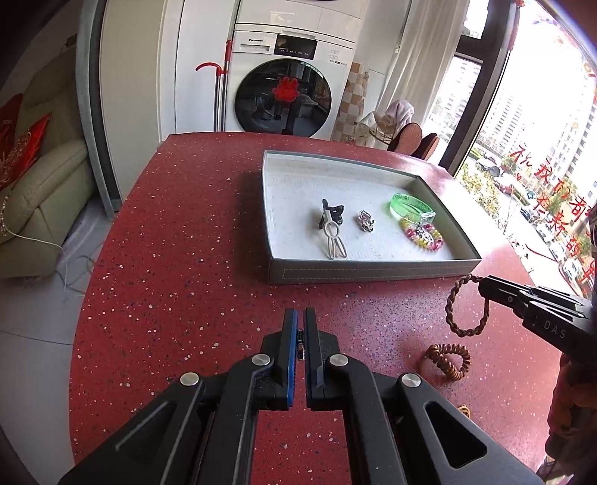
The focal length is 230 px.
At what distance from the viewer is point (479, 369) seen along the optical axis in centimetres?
17.8

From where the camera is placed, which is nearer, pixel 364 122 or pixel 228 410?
pixel 228 410

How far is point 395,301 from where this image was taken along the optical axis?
0.727 ft

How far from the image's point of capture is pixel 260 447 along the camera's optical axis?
0.12m

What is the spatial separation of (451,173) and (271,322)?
1214mm

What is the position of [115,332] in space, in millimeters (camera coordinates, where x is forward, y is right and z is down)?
(143, -162, 67)

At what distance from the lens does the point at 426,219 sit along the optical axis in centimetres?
29.6

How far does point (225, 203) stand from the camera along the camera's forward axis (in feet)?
0.89

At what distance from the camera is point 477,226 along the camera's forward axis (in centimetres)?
38.7

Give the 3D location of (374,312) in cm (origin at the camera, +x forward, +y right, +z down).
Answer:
(21.0, 7.1, 5.5)

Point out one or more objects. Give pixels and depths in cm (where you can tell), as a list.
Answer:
- tall window [541, 149]
- red speckled worktop [194, 239]: 22.7 cm
- coiled tie [450, 360]
- cream sofa [41, 202]

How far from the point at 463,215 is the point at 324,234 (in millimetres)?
353

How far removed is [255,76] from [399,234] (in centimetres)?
103.0

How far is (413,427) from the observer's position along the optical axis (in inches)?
1.82

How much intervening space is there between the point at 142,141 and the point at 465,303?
3.562 feet

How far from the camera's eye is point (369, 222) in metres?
0.28

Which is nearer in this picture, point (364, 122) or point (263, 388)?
point (263, 388)
